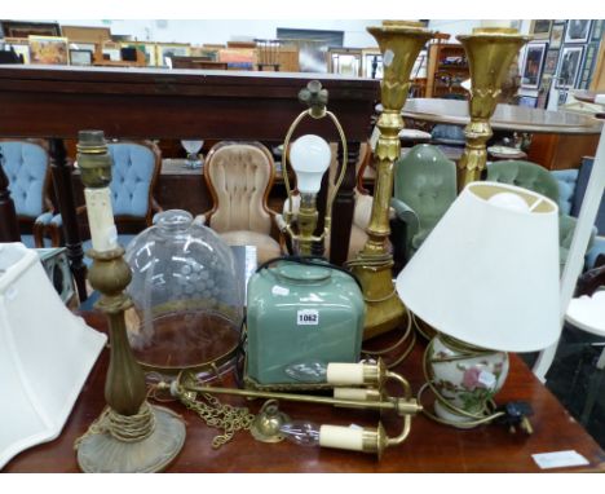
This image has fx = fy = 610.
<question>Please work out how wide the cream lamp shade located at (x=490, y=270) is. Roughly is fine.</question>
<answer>201 mm</answer>
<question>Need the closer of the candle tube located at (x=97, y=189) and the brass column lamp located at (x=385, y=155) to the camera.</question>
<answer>the candle tube</answer>
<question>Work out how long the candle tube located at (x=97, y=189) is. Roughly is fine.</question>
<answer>134 mm</answer>
